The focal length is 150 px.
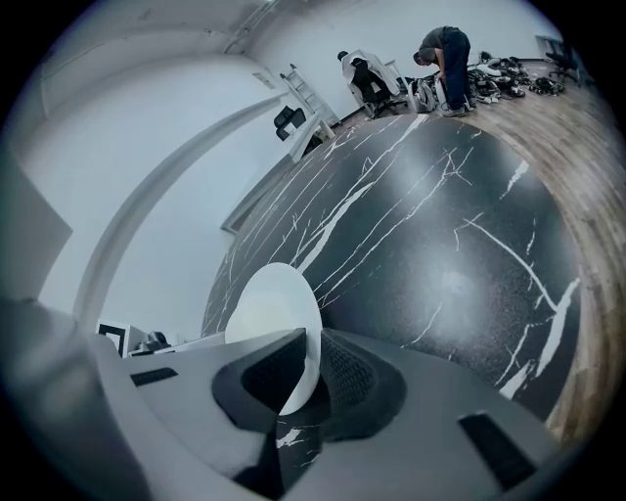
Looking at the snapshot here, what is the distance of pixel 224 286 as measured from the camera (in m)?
0.40

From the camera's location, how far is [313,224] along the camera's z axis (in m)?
0.22

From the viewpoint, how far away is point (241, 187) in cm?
143.4

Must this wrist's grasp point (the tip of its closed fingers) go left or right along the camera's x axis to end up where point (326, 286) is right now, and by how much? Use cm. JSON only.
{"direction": "right", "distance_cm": 2.0}

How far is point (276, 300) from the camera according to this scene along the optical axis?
0.497 ft

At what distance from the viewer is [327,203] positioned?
0.22 metres

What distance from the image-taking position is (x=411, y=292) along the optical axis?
0.304ft

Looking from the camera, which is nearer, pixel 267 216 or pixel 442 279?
pixel 442 279

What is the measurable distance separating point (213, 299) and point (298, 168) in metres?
0.52

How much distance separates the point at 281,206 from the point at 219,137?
183.3 centimetres

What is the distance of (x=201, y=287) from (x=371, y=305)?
1.31m

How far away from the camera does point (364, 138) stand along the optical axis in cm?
25.2

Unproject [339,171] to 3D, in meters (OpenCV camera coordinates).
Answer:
(0.049, -0.151, 0.247)

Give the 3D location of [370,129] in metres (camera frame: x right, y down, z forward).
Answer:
(0.126, -0.277, 0.257)

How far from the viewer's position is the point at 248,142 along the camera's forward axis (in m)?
1.59

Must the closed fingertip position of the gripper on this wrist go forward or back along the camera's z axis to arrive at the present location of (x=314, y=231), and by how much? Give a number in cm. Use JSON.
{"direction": "forward", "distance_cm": 10.2}

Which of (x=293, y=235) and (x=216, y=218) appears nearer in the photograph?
(x=293, y=235)

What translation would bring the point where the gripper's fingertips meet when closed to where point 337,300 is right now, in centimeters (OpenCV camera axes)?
(3.0, -1.1, 2.4)

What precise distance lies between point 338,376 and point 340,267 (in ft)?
0.31

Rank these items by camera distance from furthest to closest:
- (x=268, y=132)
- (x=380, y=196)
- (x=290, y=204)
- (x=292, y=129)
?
(x=268, y=132) > (x=292, y=129) > (x=290, y=204) > (x=380, y=196)

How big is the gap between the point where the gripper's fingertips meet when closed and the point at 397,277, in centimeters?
8.0

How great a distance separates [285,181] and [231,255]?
0.32m

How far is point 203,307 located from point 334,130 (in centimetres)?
427.9

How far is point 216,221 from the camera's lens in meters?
1.19

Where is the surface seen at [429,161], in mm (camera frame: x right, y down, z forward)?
(132, -105, 125)

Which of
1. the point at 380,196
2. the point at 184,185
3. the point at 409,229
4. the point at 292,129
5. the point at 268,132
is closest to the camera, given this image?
the point at 409,229

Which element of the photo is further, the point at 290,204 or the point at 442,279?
the point at 290,204
